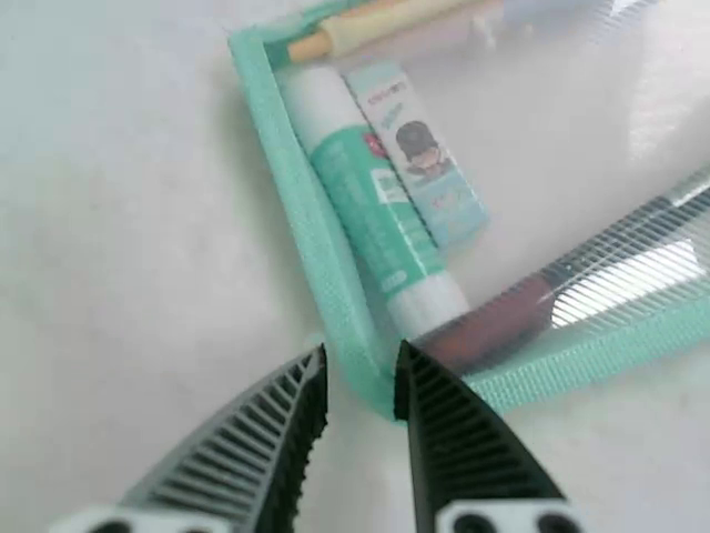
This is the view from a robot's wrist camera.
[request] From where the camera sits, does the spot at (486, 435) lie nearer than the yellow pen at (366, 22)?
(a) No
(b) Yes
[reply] b
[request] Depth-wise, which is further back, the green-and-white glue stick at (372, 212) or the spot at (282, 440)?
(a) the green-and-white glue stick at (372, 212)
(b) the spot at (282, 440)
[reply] a
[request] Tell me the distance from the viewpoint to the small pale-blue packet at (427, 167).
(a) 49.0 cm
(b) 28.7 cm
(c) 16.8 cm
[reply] c
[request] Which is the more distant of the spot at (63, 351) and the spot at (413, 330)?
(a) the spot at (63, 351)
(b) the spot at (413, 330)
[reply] a
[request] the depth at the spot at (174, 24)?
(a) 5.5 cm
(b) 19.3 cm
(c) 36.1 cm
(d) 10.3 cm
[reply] b
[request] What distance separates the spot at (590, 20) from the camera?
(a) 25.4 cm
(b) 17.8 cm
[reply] b
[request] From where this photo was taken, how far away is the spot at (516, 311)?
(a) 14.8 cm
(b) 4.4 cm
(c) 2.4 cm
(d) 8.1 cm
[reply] a
